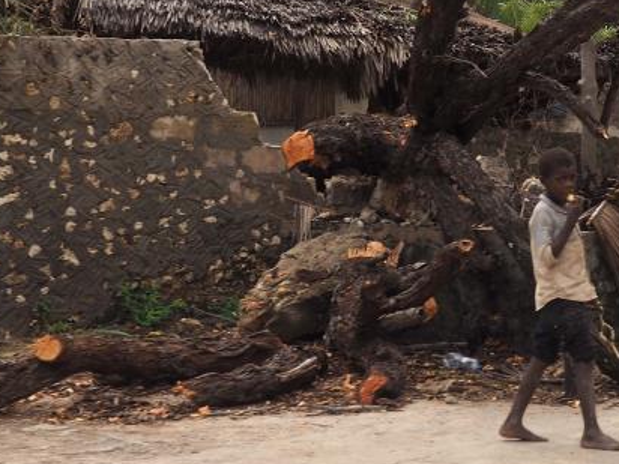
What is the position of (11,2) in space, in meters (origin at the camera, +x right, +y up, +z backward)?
(-2.69, 2.09, -12.35)

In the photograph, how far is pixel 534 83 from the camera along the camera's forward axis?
317 inches

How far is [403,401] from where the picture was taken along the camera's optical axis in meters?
6.94

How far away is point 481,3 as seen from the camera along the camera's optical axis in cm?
2188

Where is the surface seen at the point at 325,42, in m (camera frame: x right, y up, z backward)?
(0.15, 1.80, -12.64)

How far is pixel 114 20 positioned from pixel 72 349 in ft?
18.5

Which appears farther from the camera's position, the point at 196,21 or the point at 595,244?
the point at 196,21

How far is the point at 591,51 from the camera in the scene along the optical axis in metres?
9.22

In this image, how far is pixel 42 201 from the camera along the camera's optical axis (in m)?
8.53

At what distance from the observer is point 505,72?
7.75 meters

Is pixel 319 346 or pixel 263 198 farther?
pixel 263 198

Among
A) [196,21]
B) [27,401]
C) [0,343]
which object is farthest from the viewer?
[196,21]

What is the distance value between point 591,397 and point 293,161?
2855mm

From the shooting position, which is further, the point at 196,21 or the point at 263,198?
the point at 196,21

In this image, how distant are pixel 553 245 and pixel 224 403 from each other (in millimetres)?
1949

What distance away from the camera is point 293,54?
41.4 feet

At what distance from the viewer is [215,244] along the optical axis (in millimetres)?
8980

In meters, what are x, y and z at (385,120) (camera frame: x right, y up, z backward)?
(0.47, 0.69, -8.31)

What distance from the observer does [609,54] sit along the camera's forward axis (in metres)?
13.9

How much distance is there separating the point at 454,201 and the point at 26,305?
274 centimetres

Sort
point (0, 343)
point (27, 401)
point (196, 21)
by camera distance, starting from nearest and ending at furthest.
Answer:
point (27, 401)
point (0, 343)
point (196, 21)

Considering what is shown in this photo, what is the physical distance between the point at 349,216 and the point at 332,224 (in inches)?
5.3

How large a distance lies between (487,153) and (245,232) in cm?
553
